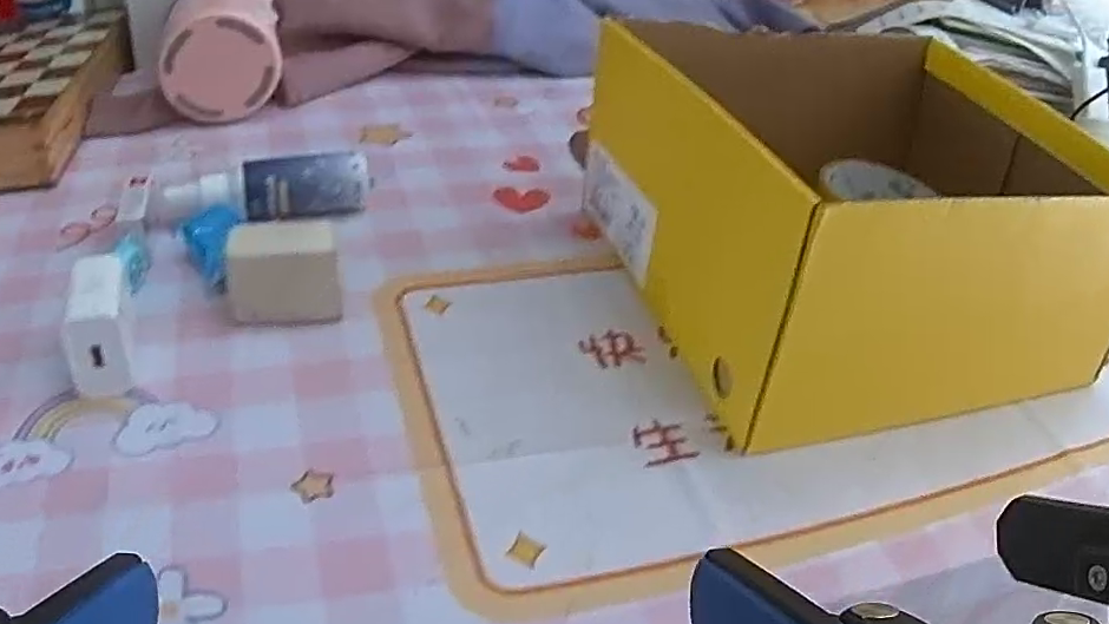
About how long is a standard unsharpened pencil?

About 19 cm

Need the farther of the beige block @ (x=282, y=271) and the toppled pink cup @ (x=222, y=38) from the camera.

The toppled pink cup.

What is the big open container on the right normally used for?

It is used for storing or carrying things.

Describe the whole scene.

A surface is covered with a pink and white checked cloth printed with hearts, stars and a rainbow. A yellow cardboard box stands on the right, and several small items lie on the left. Folded fabric and part of a checkered board are at the back, and parts of grippers show along the bottom edge.

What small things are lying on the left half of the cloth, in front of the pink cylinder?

A dark blue bottle, a beige block, a white charger, a crumpled blue item and a few other small bits

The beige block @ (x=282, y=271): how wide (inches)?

2.2 in.

